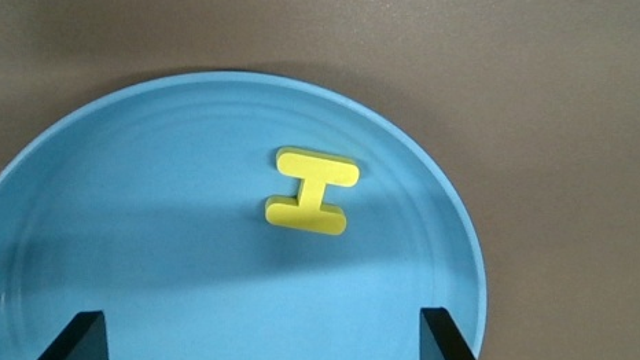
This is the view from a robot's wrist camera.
What is the distance that the fingertips are from the blue plate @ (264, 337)?
Answer:
about 6.4 centimeters
